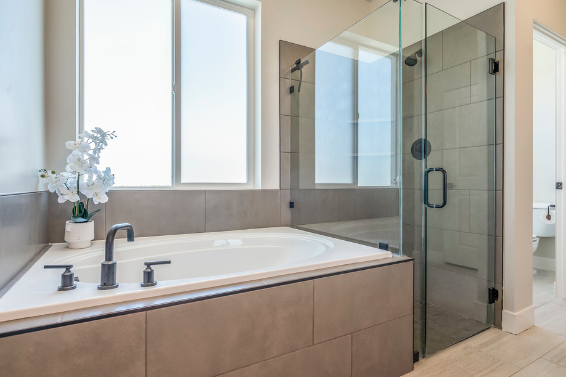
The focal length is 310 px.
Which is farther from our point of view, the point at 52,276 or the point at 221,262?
the point at 221,262

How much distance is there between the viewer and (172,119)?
220 cm

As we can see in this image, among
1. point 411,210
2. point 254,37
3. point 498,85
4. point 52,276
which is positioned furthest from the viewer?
point 254,37

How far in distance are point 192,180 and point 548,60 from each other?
4047 mm

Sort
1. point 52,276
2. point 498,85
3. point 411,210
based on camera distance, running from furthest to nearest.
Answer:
point 498,85 → point 411,210 → point 52,276

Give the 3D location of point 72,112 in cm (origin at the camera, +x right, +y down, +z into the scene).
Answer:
(-124, -45, 182)

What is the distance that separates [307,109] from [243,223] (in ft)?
3.28

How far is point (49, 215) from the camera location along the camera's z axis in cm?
174

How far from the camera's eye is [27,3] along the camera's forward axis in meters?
1.41

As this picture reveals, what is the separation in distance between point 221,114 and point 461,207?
1.79 meters

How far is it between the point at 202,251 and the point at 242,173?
0.79 m

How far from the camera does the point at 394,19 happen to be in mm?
1674

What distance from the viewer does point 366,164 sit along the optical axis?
1914 mm

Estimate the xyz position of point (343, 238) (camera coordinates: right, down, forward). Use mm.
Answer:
(389, 323, 2016)

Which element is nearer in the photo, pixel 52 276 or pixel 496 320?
pixel 52 276

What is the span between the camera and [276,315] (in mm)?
1171

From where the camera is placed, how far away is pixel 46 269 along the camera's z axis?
1236 mm

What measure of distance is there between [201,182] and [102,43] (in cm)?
109

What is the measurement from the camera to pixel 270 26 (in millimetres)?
2462

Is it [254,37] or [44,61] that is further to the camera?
[254,37]

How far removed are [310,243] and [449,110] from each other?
1.20m

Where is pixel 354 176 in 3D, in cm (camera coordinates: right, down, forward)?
(47, -8, 204)

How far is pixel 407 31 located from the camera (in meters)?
1.66
